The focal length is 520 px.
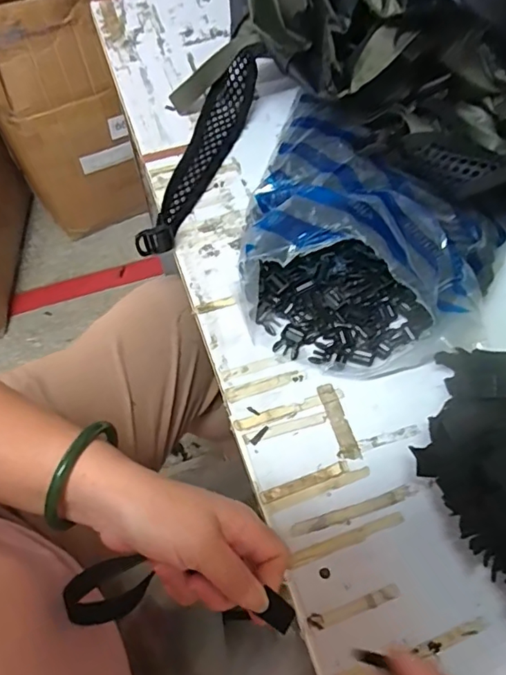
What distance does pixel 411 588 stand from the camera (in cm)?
38.1

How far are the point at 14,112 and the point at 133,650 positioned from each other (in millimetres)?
967

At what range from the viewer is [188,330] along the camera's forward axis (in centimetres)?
56.7

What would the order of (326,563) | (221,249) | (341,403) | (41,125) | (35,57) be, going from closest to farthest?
(326,563) → (341,403) → (221,249) → (35,57) → (41,125)

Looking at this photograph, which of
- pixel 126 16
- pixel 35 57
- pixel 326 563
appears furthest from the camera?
pixel 35 57

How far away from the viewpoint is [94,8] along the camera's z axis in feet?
2.129

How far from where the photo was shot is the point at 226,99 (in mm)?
565

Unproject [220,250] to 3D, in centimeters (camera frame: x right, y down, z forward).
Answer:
(-3.1, -8.4, 51.1)

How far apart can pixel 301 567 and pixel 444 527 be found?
116mm

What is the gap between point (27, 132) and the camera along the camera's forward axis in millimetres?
1063

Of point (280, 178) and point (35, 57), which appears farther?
point (35, 57)

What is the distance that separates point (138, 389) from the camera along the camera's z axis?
1.736 feet

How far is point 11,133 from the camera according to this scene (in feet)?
3.497

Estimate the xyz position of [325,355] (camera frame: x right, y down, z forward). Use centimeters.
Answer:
(6.4, 1.6, 45.9)

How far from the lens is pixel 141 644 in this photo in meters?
0.520

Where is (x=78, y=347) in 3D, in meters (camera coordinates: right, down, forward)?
(-0.184, 0.011, 0.544)

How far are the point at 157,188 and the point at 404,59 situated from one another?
251 mm

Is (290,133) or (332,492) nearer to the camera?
(332,492)

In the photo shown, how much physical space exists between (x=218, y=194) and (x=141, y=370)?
0.195m

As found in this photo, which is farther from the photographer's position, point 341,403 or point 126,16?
point 126,16

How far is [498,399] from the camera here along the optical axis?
339 mm

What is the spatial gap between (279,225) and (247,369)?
0.124 meters

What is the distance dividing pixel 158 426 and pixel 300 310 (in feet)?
0.663
